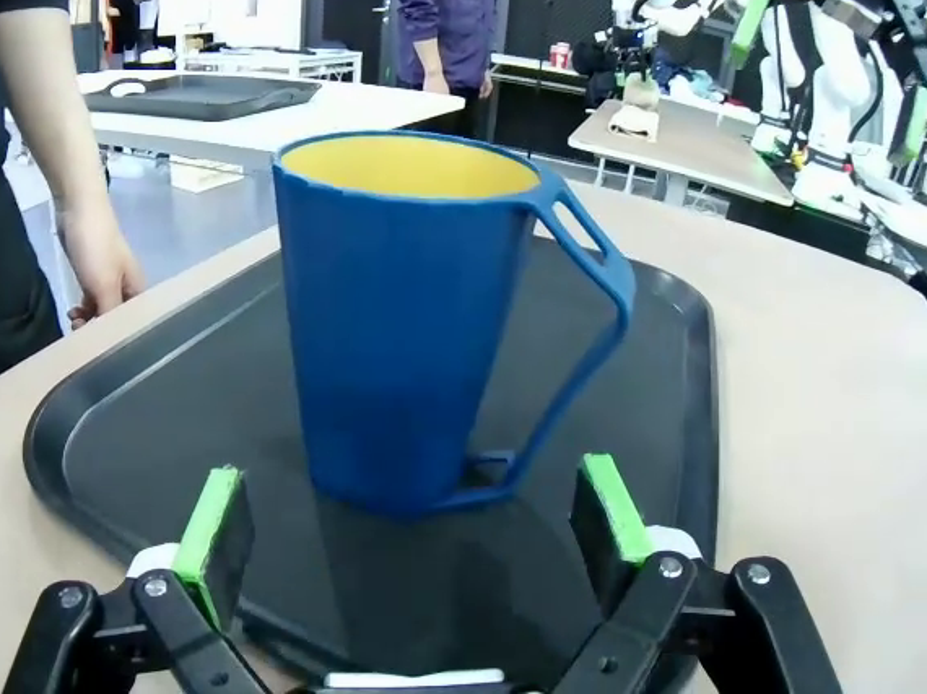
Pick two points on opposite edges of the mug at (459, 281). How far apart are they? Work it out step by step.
Physical size ≈ 13.0 cm
Opposite edges: (444, 137), (483, 503)
Apparent size = √((483 - 444)² + (503 - 137)²) = 368 px
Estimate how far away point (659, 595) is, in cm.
8.6
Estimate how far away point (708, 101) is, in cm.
310.5
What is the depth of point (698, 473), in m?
0.218
